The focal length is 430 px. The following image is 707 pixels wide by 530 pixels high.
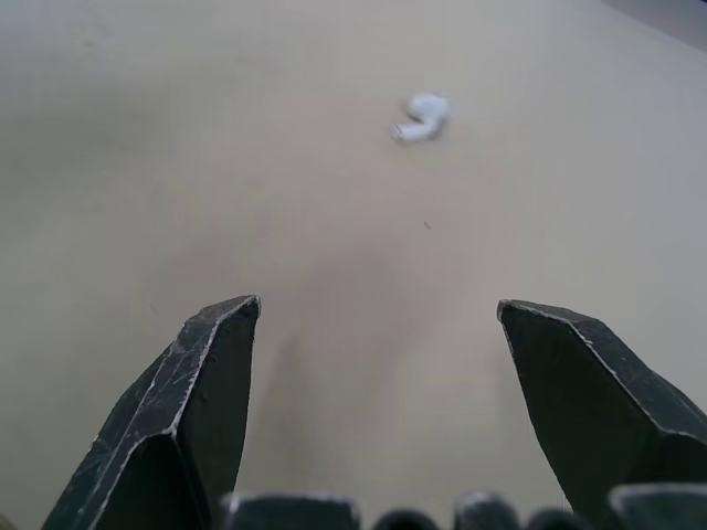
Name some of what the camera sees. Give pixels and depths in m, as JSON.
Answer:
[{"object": "earbud", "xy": [422, 116], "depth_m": 0.185}]

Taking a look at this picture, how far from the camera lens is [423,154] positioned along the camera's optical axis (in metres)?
0.177

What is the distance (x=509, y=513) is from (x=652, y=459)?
0.027 meters

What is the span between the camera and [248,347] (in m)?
0.091

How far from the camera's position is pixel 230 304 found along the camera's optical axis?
0.090m

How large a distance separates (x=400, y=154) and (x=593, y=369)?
0.411ft

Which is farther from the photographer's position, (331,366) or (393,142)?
(393,142)

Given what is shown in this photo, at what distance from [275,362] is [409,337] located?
0.124 ft

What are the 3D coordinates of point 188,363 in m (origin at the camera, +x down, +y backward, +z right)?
(0.015, -0.067, -0.026)

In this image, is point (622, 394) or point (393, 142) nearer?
point (622, 394)

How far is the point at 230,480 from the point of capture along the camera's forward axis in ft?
0.240

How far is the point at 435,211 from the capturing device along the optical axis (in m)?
0.160

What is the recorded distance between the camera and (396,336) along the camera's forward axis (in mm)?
122

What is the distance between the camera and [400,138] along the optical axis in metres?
0.179

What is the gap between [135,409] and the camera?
61 millimetres

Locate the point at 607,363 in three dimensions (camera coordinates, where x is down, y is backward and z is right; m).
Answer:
(0.015, -0.066, 0.039)

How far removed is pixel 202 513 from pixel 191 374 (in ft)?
0.066
